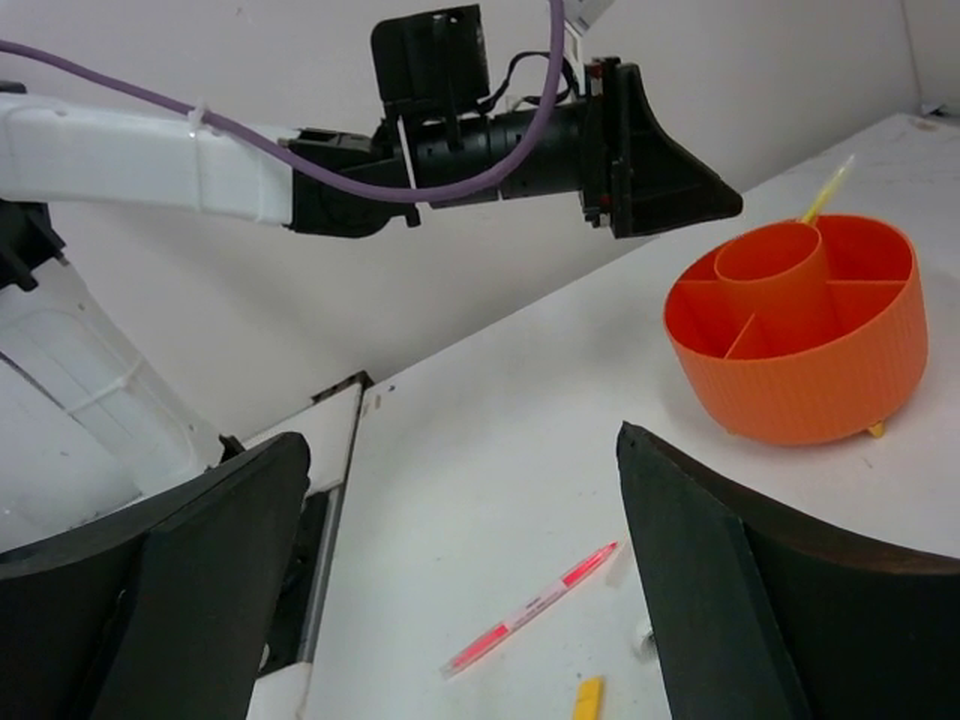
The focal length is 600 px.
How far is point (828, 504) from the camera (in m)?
0.350
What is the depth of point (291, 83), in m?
0.624
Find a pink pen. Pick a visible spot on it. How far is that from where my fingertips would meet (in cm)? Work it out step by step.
Where the fingertips would meet: pixel (462, 441), depth ≈ 14.9 cm
Pink pen: pixel (488, 641), depth ≈ 39.8 cm
Forward = object depth - fingertip depth = 39.8 - 14.9 = 24.9 cm
Right of the fingertips ≈ 0.9 cm
Down from the fingertips ≈ 16.8 cm
Straight-line distance = √(forward² + right² + down²) = √(24.9² + 0.9² + 16.8²) = 30.1 cm
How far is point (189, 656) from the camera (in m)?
0.090
